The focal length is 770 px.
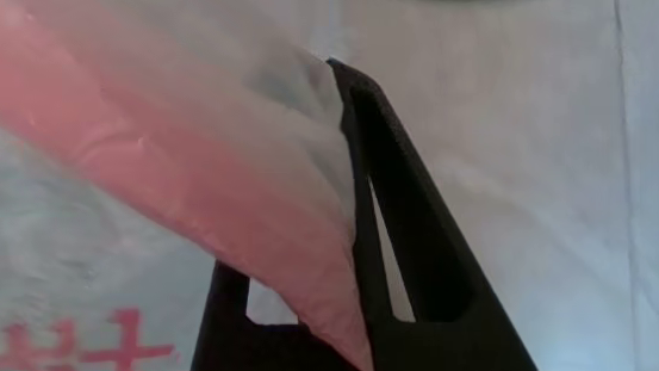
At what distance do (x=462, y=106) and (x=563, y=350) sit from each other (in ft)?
0.958

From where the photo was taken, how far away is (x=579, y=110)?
1.774 feet

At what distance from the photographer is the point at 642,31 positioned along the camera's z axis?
1.644 feet

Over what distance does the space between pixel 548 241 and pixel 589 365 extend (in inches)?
6.59

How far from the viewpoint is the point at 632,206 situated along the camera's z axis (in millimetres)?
602

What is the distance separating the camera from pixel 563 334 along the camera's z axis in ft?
2.301

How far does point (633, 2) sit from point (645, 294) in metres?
0.282

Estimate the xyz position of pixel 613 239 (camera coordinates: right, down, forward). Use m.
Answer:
(0.219, 0.040, 0.624)

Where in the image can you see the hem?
(157, 159)

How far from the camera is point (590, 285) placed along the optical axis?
66.0 cm

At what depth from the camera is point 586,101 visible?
1.760 ft

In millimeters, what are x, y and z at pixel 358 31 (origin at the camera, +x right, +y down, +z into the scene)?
(17, -100, 490)

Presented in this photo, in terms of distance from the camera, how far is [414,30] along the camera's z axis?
0.493 m

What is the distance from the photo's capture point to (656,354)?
0.720 m
